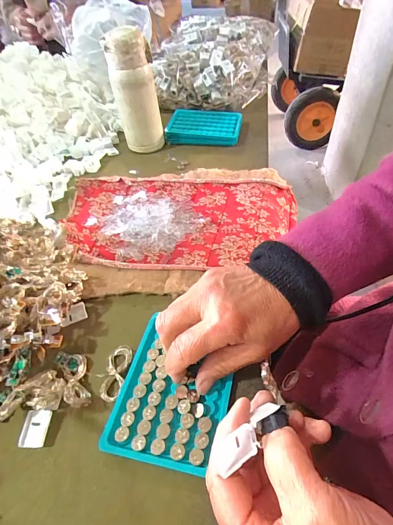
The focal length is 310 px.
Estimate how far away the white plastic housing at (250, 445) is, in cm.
19.5
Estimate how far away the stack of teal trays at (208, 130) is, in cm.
59.2
